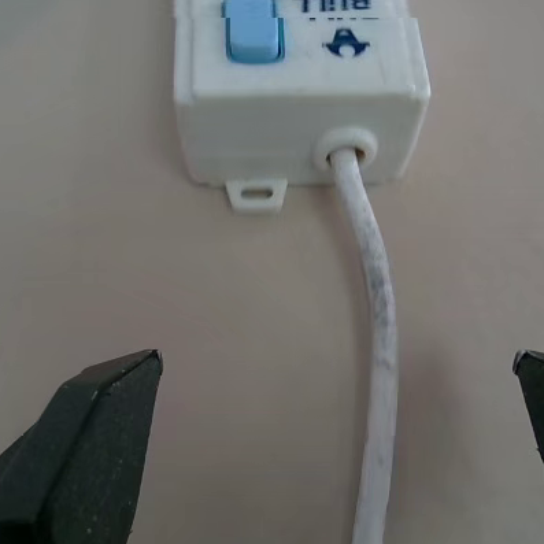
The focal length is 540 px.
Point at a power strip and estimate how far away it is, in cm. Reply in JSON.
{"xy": [288, 80], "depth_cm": 12.5}
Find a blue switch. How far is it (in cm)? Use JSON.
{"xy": [254, 28], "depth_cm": 12.8}
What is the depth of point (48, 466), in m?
0.062
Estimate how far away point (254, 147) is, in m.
0.137
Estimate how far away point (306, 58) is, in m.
0.127
